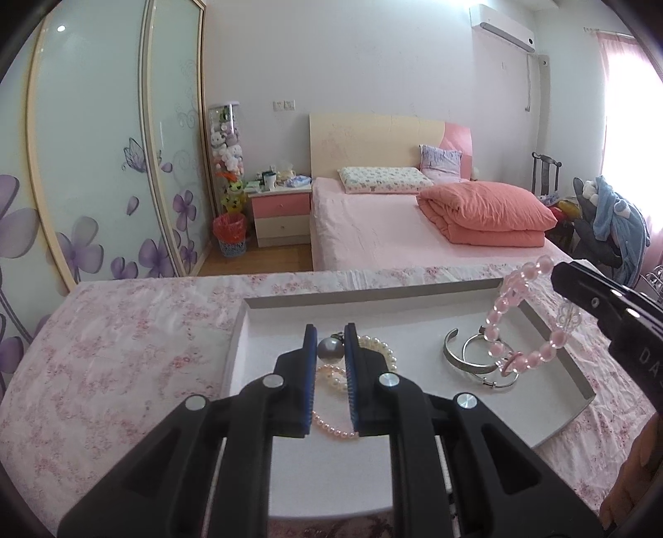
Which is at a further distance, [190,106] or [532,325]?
[190,106]

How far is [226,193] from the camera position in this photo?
6.014 ft

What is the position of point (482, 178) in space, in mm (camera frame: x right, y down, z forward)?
(1574, -941, 2178)

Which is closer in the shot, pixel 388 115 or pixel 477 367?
pixel 477 367

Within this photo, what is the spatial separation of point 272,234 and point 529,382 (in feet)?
6.195

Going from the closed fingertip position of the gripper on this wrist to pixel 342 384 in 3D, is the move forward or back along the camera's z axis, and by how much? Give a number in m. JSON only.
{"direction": "forward", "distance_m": 0.068}

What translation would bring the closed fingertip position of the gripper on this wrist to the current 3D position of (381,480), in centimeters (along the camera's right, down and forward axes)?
(3.6, 11.3, 0.0)

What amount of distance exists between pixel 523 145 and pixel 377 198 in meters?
2.124

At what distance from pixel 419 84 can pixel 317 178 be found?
126.9 cm

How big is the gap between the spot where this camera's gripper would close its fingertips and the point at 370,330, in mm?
137

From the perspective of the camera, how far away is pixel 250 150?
73.49 inches

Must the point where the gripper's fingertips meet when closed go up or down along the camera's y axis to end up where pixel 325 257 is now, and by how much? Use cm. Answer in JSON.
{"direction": "up", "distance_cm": 8.5}

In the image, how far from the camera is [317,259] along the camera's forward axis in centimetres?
126.2

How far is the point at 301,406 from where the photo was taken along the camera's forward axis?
6.5cm

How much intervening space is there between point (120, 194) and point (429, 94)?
235.9 cm

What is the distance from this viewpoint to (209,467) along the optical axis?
0.152 feet

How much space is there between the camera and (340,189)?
1.728m

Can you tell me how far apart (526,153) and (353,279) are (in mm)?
3072

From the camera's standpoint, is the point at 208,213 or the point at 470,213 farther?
the point at 208,213

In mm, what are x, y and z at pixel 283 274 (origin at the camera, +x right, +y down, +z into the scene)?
(-66, 6, 354)

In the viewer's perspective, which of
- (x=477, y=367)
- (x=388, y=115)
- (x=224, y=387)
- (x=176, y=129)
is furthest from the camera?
(x=388, y=115)

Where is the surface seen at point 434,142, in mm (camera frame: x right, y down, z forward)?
(906, -1106, 1891)

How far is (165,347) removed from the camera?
0.758ft

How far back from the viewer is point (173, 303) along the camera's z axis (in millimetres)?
297

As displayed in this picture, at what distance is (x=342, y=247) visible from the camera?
106.1cm

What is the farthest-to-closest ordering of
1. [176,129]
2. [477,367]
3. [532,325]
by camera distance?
[176,129], [532,325], [477,367]

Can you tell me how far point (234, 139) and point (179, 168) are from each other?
1.644ft
